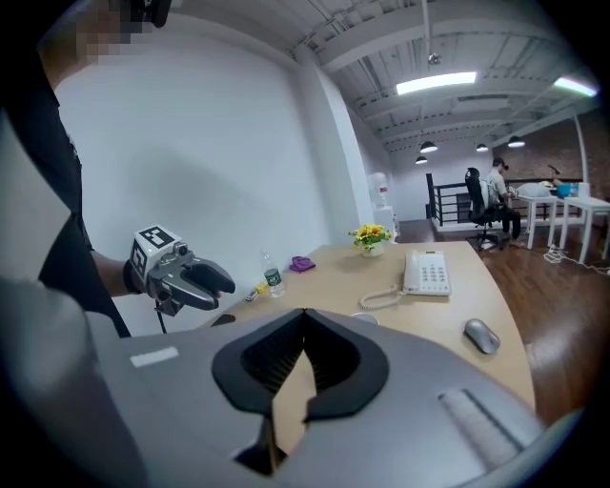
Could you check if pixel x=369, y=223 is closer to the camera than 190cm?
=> yes
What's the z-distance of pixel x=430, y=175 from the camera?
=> about 292.0cm
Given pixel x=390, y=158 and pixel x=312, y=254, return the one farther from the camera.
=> pixel x=390, y=158
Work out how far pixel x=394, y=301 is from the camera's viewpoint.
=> about 39.7cm
